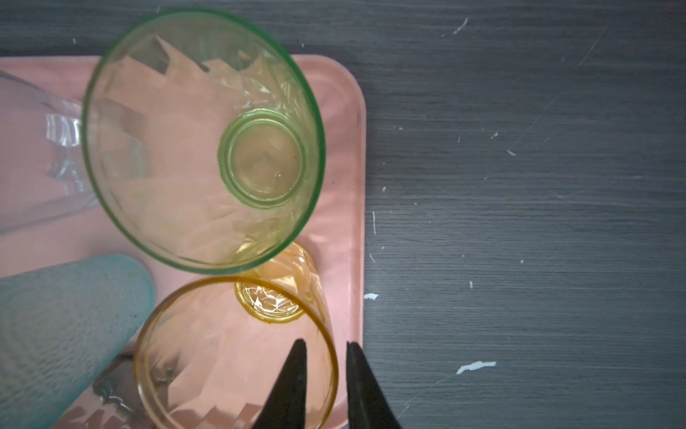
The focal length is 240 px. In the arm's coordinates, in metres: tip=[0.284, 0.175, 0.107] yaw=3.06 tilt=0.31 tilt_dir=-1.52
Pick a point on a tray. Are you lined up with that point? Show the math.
Tray: at (82, 236)
Where the gripper would land: (332, 264)
Error right in the picture ≈ -0.190 m
Error up in the picture ≈ 0.023 m
Picture right, in the arm's axes = (cos(yaw), sin(yaw)) = (cos(3.06), sin(3.06)) = (-0.997, 0.082)
Picture up, in the arm's axes = (-sin(yaw), cos(yaw)) = (-0.082, -0.997)
Move = error right × picture right + error up × picture up = -0.190 × (-0.997, 0.082) + 0.023 × (-0.082, -0.997) = (0.188, -0.039) m
Target = tip + move = (0.284, 0.175) + (0.188, -0.039) = (0.472, 0.136) m
Distance to move = √(0.188² + (-0.039)²) = 0.192 m
Lined up (within 0.02 m)? 0.192 ≥ 0.02, so no
